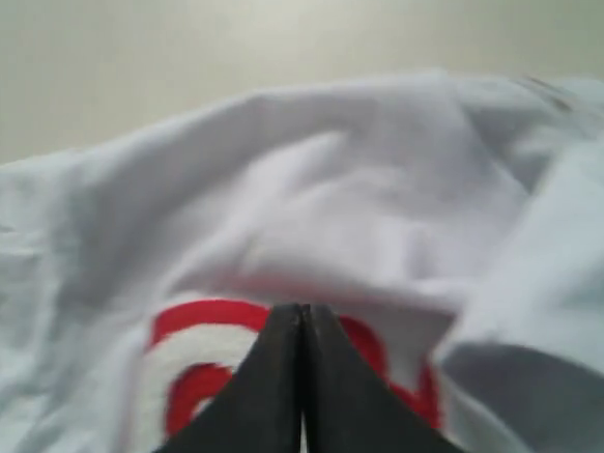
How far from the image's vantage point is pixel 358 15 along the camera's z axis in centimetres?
25.6

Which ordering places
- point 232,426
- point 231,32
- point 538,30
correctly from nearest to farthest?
point 232,426 < point 538,30 < point 231,32

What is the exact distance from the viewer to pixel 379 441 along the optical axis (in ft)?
0.220

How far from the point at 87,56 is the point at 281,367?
268 mm

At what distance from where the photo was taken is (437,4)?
247mm

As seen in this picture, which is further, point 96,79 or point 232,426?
point 96,79

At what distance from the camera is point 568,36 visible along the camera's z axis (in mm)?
227

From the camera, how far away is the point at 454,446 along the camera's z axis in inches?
2.61

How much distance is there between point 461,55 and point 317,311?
0.174m

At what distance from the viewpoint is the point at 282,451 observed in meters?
0.065

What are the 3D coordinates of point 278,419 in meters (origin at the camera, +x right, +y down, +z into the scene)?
(-0.003, 0.027, 0.073)

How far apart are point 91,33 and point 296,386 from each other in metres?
0.278

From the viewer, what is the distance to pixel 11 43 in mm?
313

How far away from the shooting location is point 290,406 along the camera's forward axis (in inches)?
3.13

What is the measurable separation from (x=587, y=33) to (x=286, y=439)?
23.2 cm

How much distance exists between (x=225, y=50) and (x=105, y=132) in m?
0.079

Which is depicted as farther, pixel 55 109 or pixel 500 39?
pixel 55 109

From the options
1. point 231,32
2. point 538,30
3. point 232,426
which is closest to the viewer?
point 232,426

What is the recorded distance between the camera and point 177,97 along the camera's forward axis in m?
0.269

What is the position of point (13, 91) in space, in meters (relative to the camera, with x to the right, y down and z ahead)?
(-0.171, -0.080, 0.301)

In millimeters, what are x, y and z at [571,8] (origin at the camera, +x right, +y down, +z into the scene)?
(122, -98, 230)
